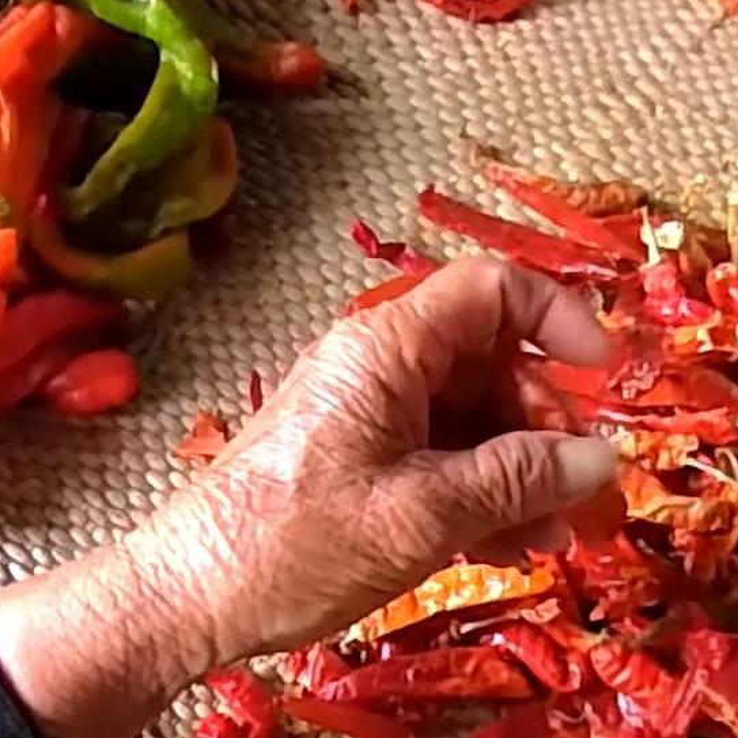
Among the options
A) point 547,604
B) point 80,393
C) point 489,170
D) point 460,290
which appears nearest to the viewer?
point 460,290

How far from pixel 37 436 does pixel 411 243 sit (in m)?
0.185

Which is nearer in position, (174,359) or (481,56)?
(174,359)

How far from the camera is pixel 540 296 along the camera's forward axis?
235 mm

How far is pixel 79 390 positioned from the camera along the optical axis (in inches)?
13.85

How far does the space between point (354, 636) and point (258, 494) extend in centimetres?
13.9

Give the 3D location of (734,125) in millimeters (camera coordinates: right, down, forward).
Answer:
(183, -121, 474)

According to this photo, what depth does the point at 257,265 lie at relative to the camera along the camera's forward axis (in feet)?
1.342

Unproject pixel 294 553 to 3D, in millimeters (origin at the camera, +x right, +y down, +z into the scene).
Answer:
(-16, 40, 194)

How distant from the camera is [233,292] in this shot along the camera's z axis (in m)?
0.403

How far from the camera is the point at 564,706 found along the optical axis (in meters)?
0.318

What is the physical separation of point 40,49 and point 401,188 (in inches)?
6.61

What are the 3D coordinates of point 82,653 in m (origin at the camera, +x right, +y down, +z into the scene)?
(-0.062, 0.061, 0.188)

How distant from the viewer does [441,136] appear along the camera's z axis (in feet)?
1.484

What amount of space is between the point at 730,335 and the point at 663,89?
0.195 metres

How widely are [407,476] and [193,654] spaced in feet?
0.203

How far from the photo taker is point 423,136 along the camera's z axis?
45.2 centimetres

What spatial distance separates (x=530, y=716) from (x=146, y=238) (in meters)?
0.243

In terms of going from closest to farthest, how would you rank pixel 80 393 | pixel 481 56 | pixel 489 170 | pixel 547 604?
pixel 547 604 < pixel 80 393 < pixel 489 170 < pixel 481 56

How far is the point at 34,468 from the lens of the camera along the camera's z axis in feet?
1.177

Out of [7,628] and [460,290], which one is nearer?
[7,628]

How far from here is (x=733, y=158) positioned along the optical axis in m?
0.462

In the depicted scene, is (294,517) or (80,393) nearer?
(294,517)
